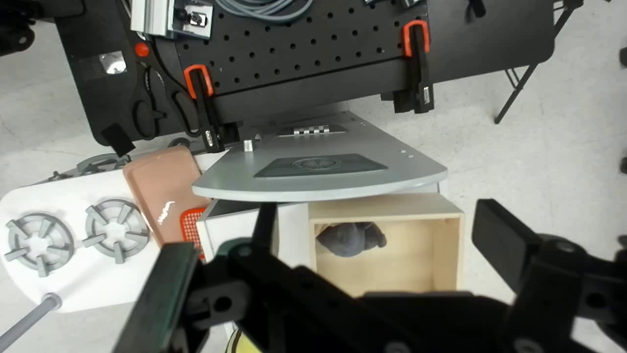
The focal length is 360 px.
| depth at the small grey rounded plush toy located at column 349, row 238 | 30.9 centimetres |
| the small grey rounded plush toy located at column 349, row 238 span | 5.6 centimetres |
